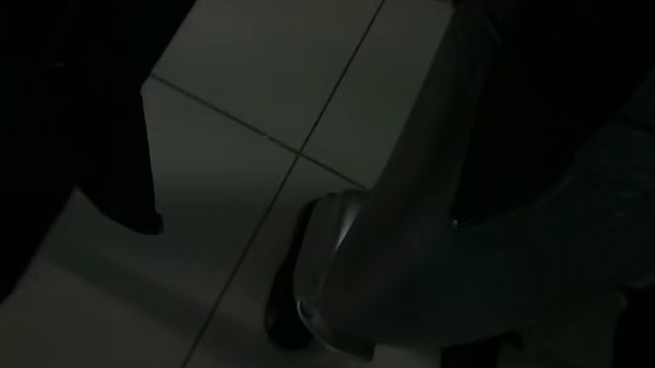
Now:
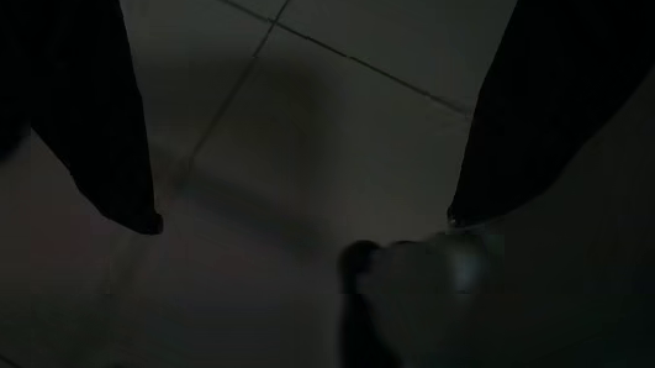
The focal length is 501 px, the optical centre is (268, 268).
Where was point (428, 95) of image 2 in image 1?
out of view
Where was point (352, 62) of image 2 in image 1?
out of view
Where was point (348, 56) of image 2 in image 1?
out of view
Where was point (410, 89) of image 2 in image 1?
out of view
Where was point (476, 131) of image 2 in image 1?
on the gripper
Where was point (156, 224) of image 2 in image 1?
on the gripper
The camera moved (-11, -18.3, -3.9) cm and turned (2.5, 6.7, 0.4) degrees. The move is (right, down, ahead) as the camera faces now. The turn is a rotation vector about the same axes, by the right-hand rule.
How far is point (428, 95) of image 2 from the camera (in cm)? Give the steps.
Match in image 1: out of view, so can't triangulate
Depth by eye ≈ 62.4 cm
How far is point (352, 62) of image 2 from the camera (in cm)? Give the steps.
Match in image 1: out of view, so can't triangulate
Depth by eye ≈ 63.1 cm
